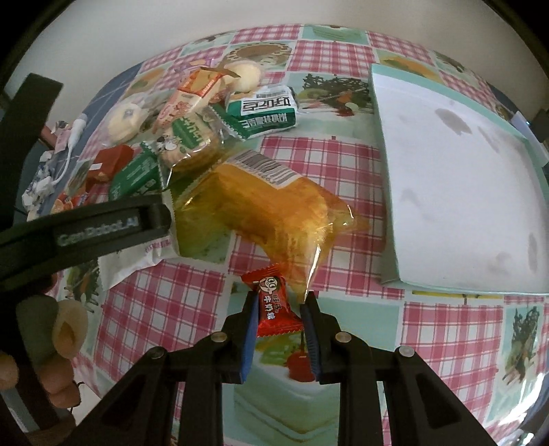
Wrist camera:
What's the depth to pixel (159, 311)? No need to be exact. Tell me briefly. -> The estimated depth of pixel (159, 311) from the camera is 0.13m.
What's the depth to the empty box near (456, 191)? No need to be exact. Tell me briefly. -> The estimated depth of the empty box near (456, 191) from the camera is 0.13m.
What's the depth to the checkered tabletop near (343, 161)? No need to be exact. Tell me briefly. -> The estimated depth of the checkered tabletop near (343, 161) from the camera is 0.15m.
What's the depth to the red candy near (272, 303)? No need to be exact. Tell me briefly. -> The estimated depth of the red candy near (272, 303) from the camera is 0.11m.
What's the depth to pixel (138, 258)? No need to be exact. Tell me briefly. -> The estimated depth of pixel (138, 258) from the camera is 0.13m.
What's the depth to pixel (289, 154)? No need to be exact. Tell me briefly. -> The estimated depth of pixel (289, 154) from the camera is 0.16m.
